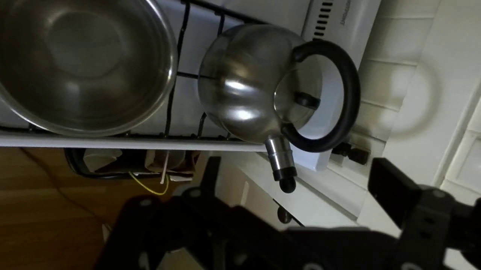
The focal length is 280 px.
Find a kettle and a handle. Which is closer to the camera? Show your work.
Kettle: pixel (259, 85), depth ≈ 37.0 cm
Handle: pixel (323, 48), depth ≈ 32.8 cm
Comparison: 32.8 < 37.0
Closer: handle
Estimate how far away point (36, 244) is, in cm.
130.4
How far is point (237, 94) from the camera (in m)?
0.38
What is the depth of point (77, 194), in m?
1.32
